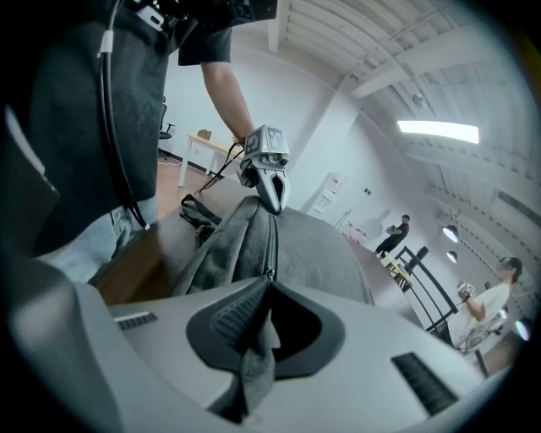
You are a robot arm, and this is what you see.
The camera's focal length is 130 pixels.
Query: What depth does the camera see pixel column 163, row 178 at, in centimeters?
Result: 112.5 cm
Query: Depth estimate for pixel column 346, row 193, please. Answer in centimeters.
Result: 250.6 cm
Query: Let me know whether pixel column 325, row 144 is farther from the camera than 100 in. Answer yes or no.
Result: No
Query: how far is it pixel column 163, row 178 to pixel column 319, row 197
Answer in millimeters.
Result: 2406 mm
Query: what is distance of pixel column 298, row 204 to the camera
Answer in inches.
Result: 101.4 in
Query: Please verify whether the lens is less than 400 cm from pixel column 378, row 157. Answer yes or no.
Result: Yes
